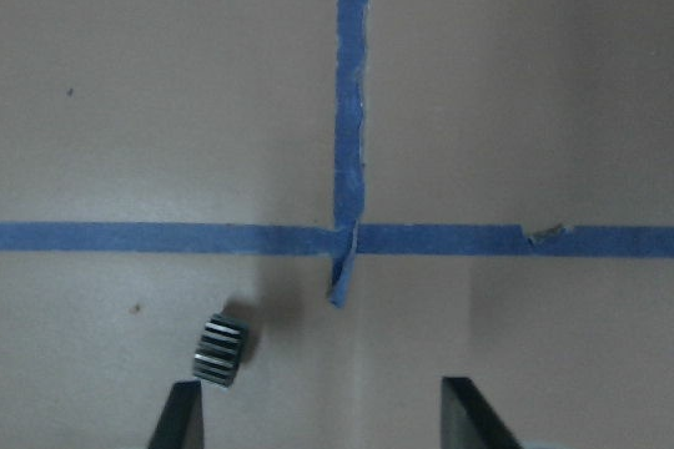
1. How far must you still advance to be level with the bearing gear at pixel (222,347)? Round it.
1 in
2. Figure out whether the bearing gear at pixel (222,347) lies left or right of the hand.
left
